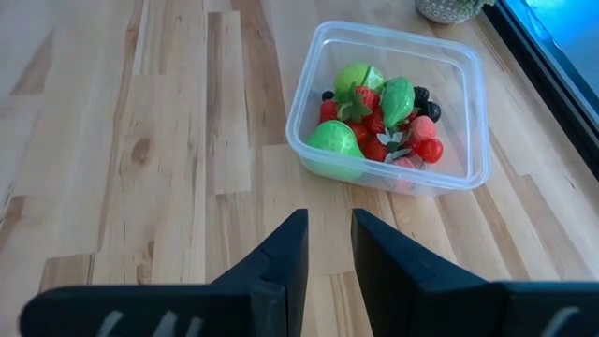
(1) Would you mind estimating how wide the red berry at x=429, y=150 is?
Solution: around 2.4 centimetres
